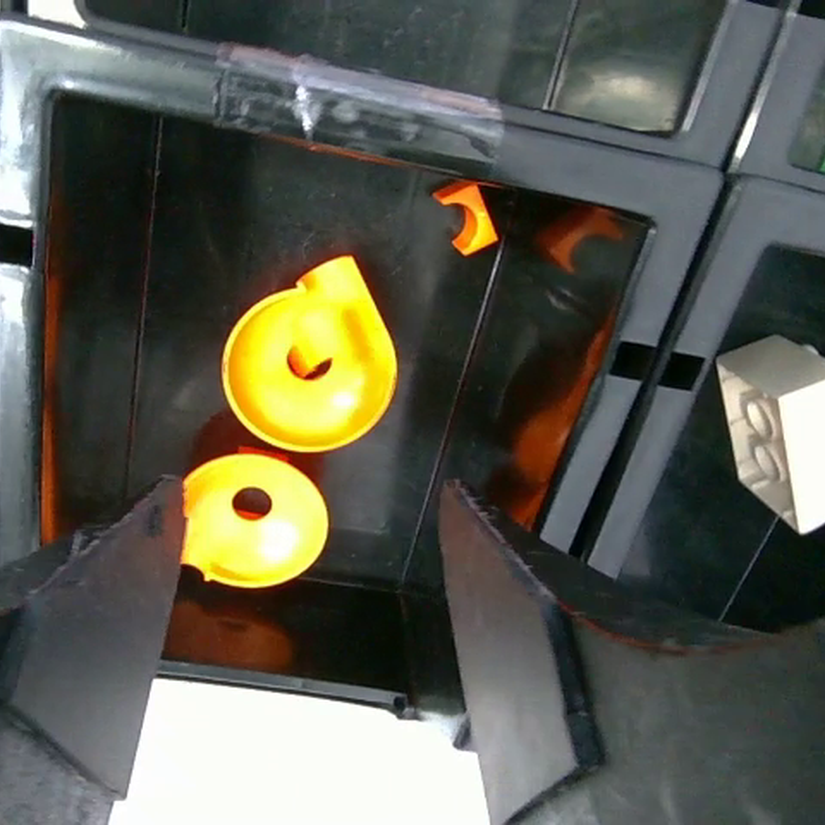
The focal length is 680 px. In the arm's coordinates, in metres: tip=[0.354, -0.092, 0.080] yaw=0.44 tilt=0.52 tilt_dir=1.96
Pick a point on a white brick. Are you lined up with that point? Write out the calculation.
White brick: pixel (793, 427)
Where the gripper would land: (310, 417)
Error right in the picture ≈ 0.130 m
Error up in the picture ≈ 0.002 m
Picture right, in the arm's axes = (cos(yaw), sin(yaw)) = (cos(0.44), sin(0.44)) = (0.905, 0.426)
Picture up, in the arm's axes = (-sin(yaw), cos(yaw)) = (-0.426, 0.905)
Move = error right × picture right + error up × picture up = 0.130 × (0.905, 0.426) + 0.002 × (-0.426, 0.905) = (0.117, 0.057) m
Goal = tip + move = (0.354, -0.092) + (0.117, 0.057) = (0.471, -0.035) m
Distance to move = √(0.117² + 0.057²) = 0.130 m
Lined up (within 0.02 m)? 0.130 ≥ 0.02, so no
